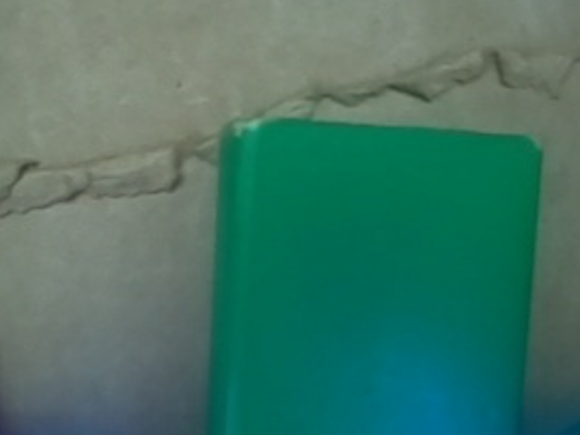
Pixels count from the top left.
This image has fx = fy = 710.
**Please report the distance between the lens and the point at (48, 151). Give it in centimetres.**
Approx. 7.3 centimetres

**Is the separation between the point at (26, 199) and the camera under 3.5 centimetres? Yes or no?**
No

**Give me the depth of the point at (104, 281). Give it in centimetres.**
Approx. 7.5 centimetres

**Depth of the point at (111, 31) from the viewer? Give it in centimetres.**
Approx. 7.4 centimetres

**Is the point at (249, 166) nearer than 3 centimetres to the camera or not? Yes or no?**
No

**Find the depth of the point at (449, 259). Give it in centimetres.**
Approx. 6.5 centimetres

**Please estimate how far the point at (104, 281) lies from the point at (26, 199). Give it in centimetres.**
Approx. 1.2 centimetres

